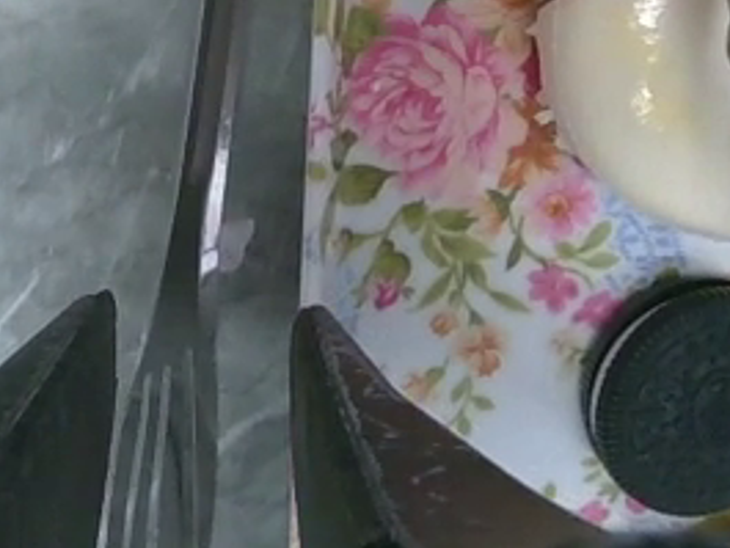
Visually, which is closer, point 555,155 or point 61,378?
point 61,378

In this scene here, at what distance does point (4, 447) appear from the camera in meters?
0.091

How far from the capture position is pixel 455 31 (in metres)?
0.191

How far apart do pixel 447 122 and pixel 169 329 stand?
63 mm

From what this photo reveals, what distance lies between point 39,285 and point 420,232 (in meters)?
0.070

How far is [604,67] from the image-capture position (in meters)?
0.169

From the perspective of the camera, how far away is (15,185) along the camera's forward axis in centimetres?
18.2

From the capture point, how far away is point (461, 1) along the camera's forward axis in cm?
18.9

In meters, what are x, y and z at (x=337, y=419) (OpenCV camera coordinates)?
(-0.003, 0.013, 0.102)

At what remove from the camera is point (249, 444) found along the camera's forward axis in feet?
0.688

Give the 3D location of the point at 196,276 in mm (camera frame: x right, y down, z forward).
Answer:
(-31, 0, 196)

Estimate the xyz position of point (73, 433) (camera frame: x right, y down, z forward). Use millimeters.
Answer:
(-34, 18, 123)

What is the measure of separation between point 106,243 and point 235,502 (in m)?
0.059

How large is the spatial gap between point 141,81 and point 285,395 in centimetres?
6.6

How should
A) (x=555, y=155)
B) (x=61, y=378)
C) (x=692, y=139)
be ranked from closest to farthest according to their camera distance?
(x=61, y=378) < (x=692, y=139) < (x=555, y=155)

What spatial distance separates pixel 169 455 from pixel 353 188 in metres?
0.062

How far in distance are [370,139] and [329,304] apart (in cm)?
3.1

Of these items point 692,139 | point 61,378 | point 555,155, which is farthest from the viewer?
point 555,155

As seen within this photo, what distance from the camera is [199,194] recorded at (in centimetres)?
19.1

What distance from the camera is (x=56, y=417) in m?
0.112

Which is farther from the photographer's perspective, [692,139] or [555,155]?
[555,155]

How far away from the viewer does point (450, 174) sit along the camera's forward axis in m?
0.199
